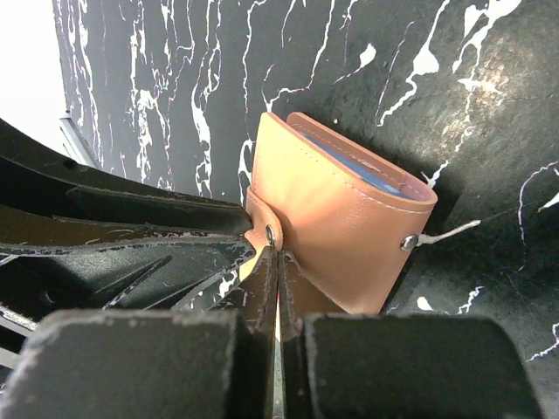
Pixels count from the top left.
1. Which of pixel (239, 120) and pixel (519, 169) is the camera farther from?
pixel (239, 120)
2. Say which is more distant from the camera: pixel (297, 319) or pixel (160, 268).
pixel (160, 268)
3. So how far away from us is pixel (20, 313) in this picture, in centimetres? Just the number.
12.0
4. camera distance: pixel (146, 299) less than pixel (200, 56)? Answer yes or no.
Yes
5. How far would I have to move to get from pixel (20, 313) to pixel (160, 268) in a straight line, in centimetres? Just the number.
4.9
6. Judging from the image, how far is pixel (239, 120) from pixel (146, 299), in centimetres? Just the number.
9.9
